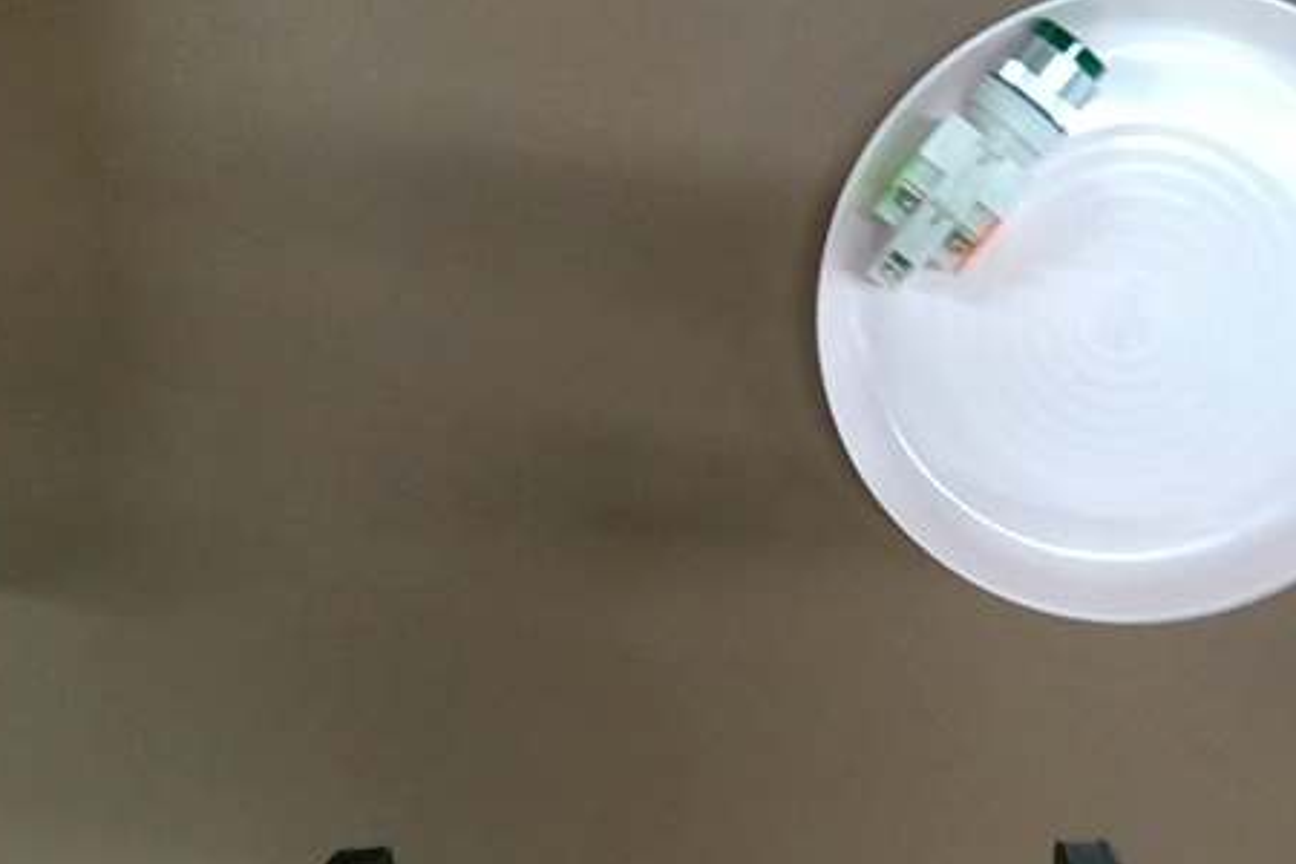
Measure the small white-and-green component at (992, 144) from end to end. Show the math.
True size ≈ 8.2 cm
Edge pixels: (882, 282), (1076, 40)
Size in pixels = √((1076 - 882)² + (282 - 40)²) = 310 px
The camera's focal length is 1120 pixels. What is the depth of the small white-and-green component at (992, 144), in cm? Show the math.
Depth = focal length · true size / size in pixels = 1120 · 8.2 / 310 = 29.6 cm
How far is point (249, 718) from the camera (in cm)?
41.4
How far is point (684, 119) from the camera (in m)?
0.338
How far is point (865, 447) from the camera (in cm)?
34.7
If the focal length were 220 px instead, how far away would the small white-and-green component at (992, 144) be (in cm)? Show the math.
Depth = focal length · true size / size in pixels = 220 · 8.2 / 310 = 5.8 cm
